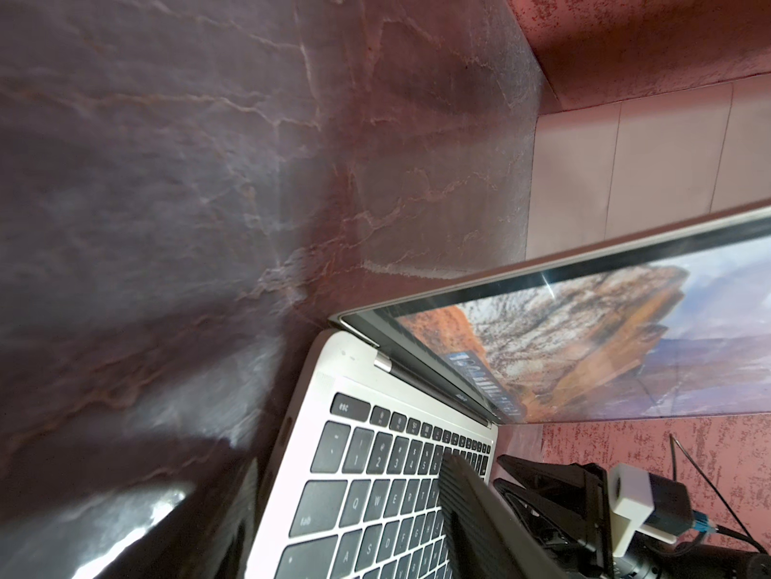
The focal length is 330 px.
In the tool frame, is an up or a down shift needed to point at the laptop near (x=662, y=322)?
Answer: up
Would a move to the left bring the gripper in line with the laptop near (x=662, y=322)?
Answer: nope
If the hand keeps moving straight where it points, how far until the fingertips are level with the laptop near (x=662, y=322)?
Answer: 2.3 centimetres
